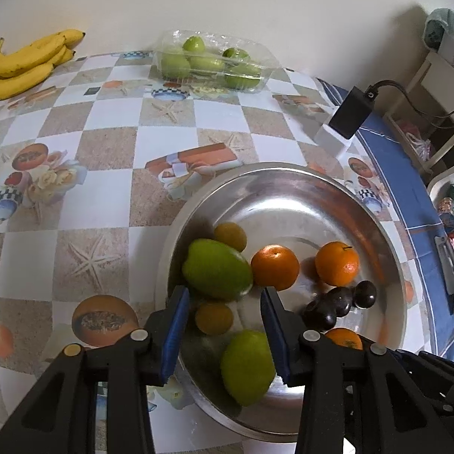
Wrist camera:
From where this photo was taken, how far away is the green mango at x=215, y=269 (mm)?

148

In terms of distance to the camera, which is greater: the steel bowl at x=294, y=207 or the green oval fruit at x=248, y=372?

steel bowl

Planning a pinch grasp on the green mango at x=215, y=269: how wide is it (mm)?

49

